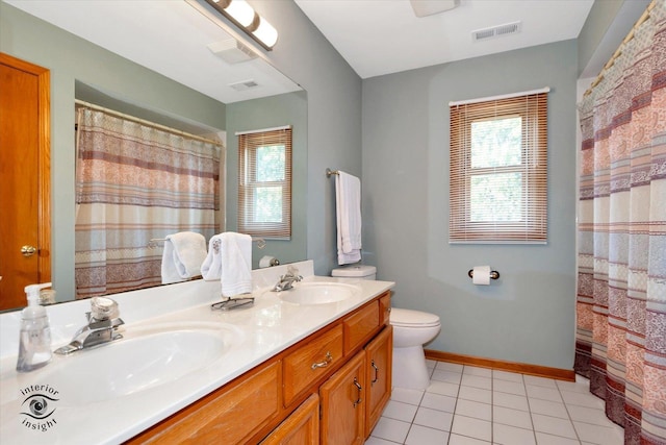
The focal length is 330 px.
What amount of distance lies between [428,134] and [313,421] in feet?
7.48

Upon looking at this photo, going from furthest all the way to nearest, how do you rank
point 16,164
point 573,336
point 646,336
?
1. point 573,336
2. point 646,336
3. point 16,164

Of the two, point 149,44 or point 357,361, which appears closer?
point 149,44

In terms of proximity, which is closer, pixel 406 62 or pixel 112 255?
pixel 112 255

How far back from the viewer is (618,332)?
1631 millimetres

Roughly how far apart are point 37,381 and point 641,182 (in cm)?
206

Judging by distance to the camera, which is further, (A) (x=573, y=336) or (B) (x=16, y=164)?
(A) (x=573, y=336)

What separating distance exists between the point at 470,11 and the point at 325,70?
0.97 metres

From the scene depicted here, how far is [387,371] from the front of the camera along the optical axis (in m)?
1.84

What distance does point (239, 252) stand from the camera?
1.26 meters

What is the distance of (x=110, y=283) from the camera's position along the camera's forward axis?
3.38ft

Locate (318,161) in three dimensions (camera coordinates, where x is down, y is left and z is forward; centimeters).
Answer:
(-41, 9, 219)

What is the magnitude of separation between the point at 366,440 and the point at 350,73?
2.55 meters

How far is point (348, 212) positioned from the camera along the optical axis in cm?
238

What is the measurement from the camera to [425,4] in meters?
1.87

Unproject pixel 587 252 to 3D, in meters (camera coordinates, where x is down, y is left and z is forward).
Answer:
(0.20, -1.65, 2.13)

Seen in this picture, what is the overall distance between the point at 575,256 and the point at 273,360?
2.33 meters

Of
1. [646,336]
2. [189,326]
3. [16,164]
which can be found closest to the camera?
[16,164]

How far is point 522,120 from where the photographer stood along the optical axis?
2.40m

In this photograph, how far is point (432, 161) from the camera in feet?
8.75

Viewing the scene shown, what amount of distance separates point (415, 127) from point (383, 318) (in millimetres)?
1666

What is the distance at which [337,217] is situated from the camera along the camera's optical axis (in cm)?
234

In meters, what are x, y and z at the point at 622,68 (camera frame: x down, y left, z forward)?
(-0.77, -1.45, 1.64)
